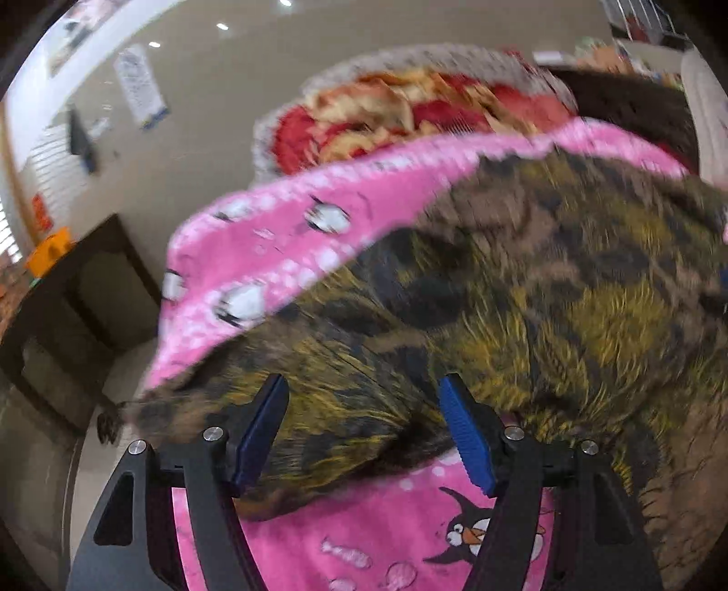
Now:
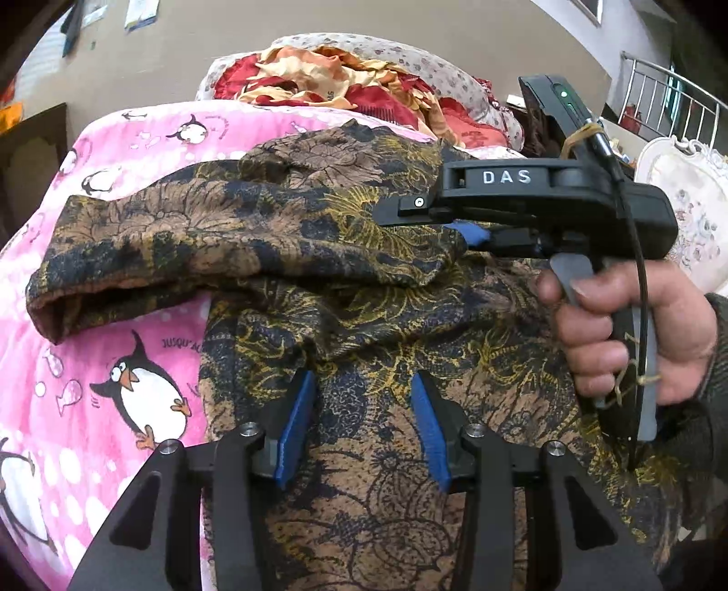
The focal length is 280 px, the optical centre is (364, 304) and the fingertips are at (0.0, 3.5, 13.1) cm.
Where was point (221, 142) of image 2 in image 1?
[373, 222]
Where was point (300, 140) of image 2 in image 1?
[454, 196]
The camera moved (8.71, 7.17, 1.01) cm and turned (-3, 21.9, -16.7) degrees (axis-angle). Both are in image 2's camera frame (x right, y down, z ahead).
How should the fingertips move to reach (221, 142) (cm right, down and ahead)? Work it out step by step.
In image 1: (373, 222)
Lens distortion: too large to triangulate
Depth ≈ 22.6 cm
Right of the camera ≈ -14.8 cm
Down from the camera ≈ -16.8 cm
Offset = (right, down, depth) - fingertips = (-14.8, -16.8, 22.6) - (0.0, 3.5, 13.1) = (-14.8, -20.3, 9.5) cm
Between the fingers? no
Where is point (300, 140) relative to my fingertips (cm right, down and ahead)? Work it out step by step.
In image 1: (454, 196)
Lens distortion: too large to triangulate
Depth ≈ 25.5 cm
Right of the camera ≈ -6.8 cm
Down from the camera ≈ -17.5 cm
Offset = (right, down, depth) - fingertips = (-6.8, -17.5, 25.5) - (0.0, 3.5, 13.1) = (-6.8, -21.0, 12.4) cm
Between the fingers? no
